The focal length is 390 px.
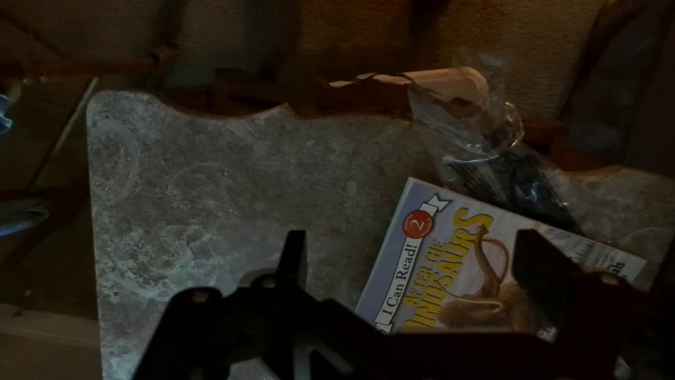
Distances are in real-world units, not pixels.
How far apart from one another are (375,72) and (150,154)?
0.63 metres

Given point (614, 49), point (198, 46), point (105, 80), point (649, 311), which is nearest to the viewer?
point (649, 311)

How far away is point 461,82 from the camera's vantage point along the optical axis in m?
0.69

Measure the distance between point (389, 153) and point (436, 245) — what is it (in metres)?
0.09

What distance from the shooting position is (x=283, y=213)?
370 millimetres

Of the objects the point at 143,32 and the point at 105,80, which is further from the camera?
the point at 143,32

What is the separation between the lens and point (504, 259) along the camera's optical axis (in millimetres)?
340

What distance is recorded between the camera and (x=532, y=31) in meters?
0.80

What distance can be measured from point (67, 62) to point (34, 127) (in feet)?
0.88

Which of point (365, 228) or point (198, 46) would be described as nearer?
point (365, 228)

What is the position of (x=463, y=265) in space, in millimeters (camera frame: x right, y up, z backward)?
(108, -64, -341)

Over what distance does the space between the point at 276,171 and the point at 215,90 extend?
19.3 centimetres

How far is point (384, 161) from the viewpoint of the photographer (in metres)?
0.35

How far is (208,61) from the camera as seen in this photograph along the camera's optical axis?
36.25 inches

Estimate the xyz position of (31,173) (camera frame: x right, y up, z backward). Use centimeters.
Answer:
(-65.8, 4.2, -82.5)

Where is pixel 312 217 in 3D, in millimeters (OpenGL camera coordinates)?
(-27, -23, -368)

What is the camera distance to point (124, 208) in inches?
15.05

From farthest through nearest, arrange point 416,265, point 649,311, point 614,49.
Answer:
point 614,49, point 416,265, point 649,311

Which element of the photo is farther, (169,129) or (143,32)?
(143,32)

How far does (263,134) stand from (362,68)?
1.955ft

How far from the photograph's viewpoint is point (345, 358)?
8.0 cm

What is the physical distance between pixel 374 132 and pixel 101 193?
0.895 feet

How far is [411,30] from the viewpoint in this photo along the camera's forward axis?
0.85 m
